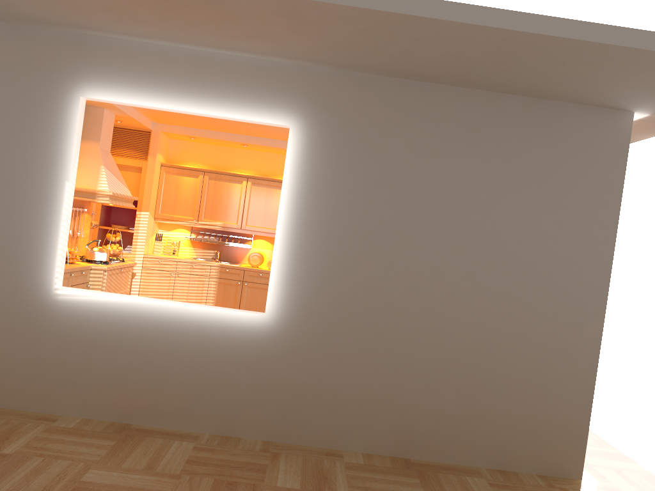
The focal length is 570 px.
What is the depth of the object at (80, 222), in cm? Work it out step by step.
Opposite edges: (82, 210), (77, 237)
Physical span ≈ 31.6 cm
Span in the image = sqrt((82 - 77)^2 + (237 - 210)^2) = 27 px
Depth = focal length * physical span / span in the image = 570 * 31.6 / 27 = 667.1 cm
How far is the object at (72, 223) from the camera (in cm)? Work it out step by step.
Opposite edges: (73, 208), (71, 234)
Physical span ≈ 29.6 cm
Span in the image = sqrt((73 - 71)^2 + (234 - 208)^2) = 26 px
Depth = focal length * physical span / span in the image = 570 * 29.6 / 26 = 648.9 cm
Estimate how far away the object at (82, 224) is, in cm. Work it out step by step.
Opposite edges: (84, 209), (81, 237)
Physical span ≈ 32.9 cm
Span in the image = sqrt((84 - 81)^2 + (237 - 209)^2) = 28 px
Depth = focal length * physical span / span in the image = 570 * 32.9 / 28 = 669.8 cm
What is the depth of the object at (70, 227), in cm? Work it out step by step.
Opposite edges: (72, 208), (70, 236)
Physical span ≈ 31.5 cm
Span in the image = sqrt((72 - 70)^2 + (236 - 208)^2) = 28 px
Depth = focal length * physical span / span in the image = 570 * 31.5 / 28 = 641.2 cm
